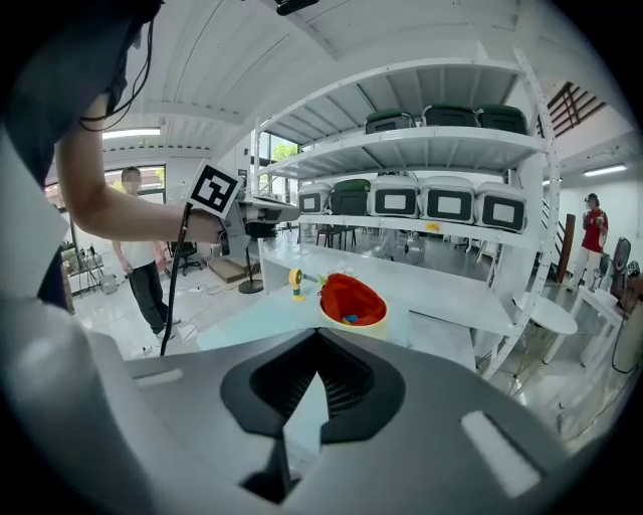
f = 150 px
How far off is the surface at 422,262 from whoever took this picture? 243.3 centimetres or so.
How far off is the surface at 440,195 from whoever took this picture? 63.2 centimetres or so.
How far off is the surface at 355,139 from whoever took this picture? 66.2 centimetres or so.
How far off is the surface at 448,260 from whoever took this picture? 249.8 centimetres or so.
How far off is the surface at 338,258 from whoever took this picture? 138.8 centimetres or so.
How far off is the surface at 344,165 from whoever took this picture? 116.6 centimetres or so.
